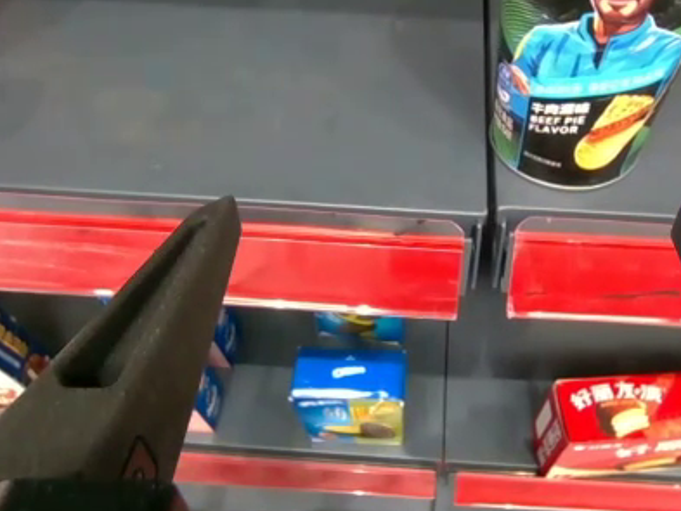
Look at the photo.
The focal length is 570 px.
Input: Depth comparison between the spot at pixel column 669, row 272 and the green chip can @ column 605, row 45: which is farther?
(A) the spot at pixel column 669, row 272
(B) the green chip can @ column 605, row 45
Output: (A)
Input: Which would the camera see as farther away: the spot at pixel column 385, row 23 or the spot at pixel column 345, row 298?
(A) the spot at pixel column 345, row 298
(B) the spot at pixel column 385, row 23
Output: (B)
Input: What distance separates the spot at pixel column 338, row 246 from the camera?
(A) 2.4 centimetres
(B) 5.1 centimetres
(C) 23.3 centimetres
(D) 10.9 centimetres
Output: (C)
